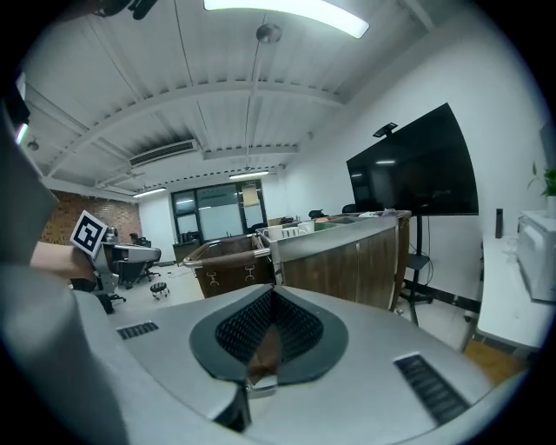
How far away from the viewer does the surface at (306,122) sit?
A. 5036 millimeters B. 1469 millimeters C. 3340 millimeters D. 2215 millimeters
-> D
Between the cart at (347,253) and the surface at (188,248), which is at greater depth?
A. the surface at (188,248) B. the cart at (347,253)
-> A
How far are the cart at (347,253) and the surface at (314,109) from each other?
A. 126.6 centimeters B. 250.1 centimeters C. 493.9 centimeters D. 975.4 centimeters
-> B
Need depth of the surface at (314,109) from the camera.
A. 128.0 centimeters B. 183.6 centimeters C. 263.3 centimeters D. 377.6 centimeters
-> B
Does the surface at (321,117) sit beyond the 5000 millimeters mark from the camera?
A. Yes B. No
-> B
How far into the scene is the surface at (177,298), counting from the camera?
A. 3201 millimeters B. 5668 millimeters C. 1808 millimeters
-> C
